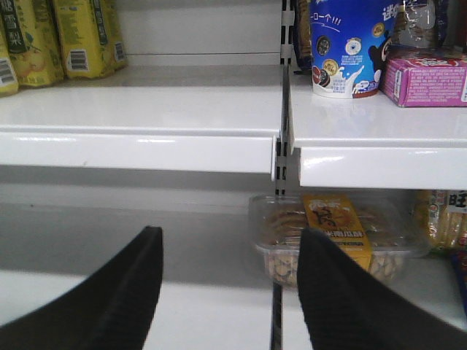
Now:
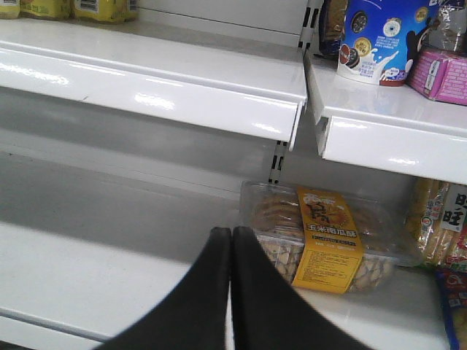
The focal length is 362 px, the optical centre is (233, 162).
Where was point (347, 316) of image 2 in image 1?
hidden
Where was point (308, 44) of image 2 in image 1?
[289, 59]
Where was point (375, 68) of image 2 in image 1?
[345, 84]
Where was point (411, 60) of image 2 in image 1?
[378, 70]
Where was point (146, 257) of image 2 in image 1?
[170, 286]
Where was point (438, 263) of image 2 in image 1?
[452, 246]
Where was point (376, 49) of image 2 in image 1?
[343, 68]
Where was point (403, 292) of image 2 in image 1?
[420, 280]
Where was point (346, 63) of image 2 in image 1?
[319, 82]
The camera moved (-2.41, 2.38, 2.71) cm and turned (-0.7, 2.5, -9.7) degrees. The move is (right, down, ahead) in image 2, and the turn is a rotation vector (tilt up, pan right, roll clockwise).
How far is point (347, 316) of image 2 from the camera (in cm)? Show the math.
In image 1: hidden, so can't triangulate
Depth by eye ≈ 46.6 cm
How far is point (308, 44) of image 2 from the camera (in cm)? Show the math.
In image 1: (289, 59)
Lens distortion: small
With the camera's turn undone = (289, 59) rotated by (0.7, -2.5, 9.7) degrees = (290, 64)
Disparity in y = 64 - 44 = 20 px
Pixels from centre = 64 - 162 = -98 px
Depth = (focal length × move down - pixels from centre × move ahead) / disparity = (362 × 2.38 - (-98) × 2.71) / 20 = (861.56 - (-265.58)) / 20 = 1127.14 / 20 = 56.4 cm
